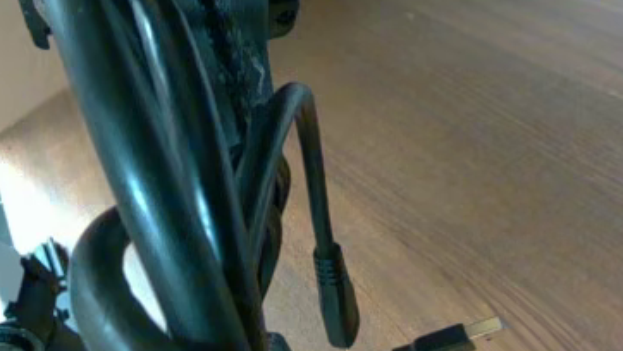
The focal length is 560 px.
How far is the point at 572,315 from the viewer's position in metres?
0.492

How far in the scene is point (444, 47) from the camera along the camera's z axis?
75.1 cm

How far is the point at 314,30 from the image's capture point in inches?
33.76

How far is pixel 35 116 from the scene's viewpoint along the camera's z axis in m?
0.932

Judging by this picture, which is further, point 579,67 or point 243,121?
point 579,67

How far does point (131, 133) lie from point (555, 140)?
60.7cm

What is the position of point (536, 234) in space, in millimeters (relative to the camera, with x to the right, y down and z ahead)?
(204, 54, 547)

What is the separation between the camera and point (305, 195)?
2.136 feet

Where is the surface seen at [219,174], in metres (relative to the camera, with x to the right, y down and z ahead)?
(-0.013, 0.000, 0.079)

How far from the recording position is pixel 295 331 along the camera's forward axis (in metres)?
0.545

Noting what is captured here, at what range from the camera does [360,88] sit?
743mm

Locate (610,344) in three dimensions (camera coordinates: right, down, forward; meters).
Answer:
(0.229, 0.131, 0.471)

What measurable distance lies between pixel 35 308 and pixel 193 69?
0.461 metres

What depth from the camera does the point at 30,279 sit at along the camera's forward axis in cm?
46.7

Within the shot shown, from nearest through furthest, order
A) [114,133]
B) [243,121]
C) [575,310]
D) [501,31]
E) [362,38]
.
[114,133], [243,121], [575,310], [501,31], [362,38]

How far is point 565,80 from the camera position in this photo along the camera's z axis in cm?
66.0

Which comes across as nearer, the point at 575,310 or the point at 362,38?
the point at 575,310

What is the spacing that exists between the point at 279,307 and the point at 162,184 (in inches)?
20.34

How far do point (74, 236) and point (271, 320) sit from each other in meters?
0.317

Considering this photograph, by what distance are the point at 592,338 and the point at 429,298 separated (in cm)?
12.8

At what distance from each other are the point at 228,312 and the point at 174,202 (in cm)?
1.6

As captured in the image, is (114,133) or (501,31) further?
(501,31)

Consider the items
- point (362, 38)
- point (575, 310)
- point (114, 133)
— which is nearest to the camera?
point (114, 133)
